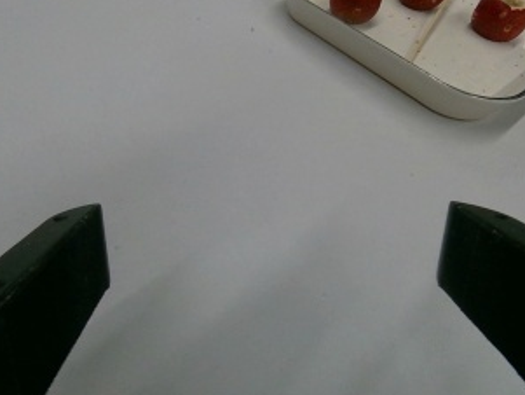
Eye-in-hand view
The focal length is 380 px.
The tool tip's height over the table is 2.4cm.
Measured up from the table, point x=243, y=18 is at 0.0cm.
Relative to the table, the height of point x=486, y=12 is 1.6cm.
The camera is 11.9cm above the table.
